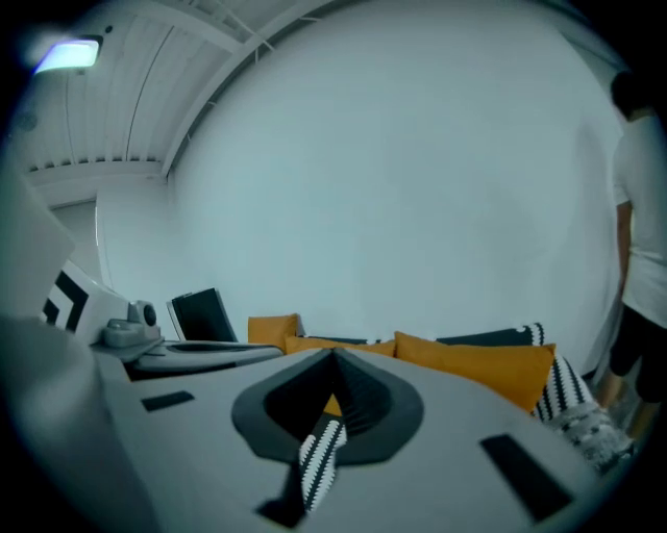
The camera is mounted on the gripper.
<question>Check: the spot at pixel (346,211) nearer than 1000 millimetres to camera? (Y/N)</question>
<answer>Y.</answer>
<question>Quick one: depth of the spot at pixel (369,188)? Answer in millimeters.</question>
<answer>About 579 millimetres.</answer>
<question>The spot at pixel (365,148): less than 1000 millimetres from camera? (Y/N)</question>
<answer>Y.</answer>
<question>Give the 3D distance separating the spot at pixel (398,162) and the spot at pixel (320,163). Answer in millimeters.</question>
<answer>About 343 millimetres.</answer>
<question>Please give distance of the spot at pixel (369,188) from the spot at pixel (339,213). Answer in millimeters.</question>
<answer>About 162 millimetres.</answer>
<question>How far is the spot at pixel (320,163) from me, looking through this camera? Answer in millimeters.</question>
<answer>About 638 millimetres.</answer>
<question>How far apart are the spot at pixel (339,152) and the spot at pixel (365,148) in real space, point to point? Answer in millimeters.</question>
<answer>About 116 millimetres.</answer>
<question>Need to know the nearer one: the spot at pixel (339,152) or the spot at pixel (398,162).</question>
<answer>The spot at pixel (398,162).</answer>
